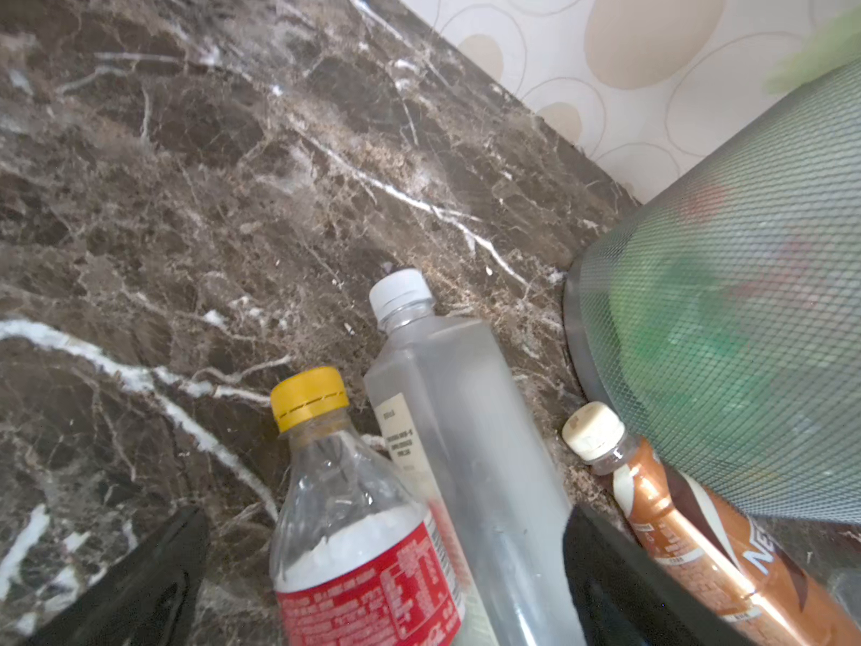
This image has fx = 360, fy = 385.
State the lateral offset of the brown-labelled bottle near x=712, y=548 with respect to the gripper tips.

Estimate: 0.172 m to the right.

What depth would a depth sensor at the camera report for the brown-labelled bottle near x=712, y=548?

Close to 0.187 m.

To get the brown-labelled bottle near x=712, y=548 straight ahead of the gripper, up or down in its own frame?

Shift down.

